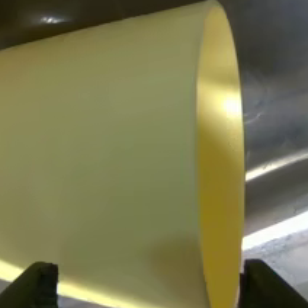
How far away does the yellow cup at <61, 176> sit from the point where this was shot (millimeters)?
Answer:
Depth: 89 millimeters.
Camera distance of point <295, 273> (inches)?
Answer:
It's roughly 6.7 inches from the lens.
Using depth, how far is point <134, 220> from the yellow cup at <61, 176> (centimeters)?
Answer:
1.7 centimeters
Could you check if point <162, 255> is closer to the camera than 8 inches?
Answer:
Yes.
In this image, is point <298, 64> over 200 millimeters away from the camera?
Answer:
No.
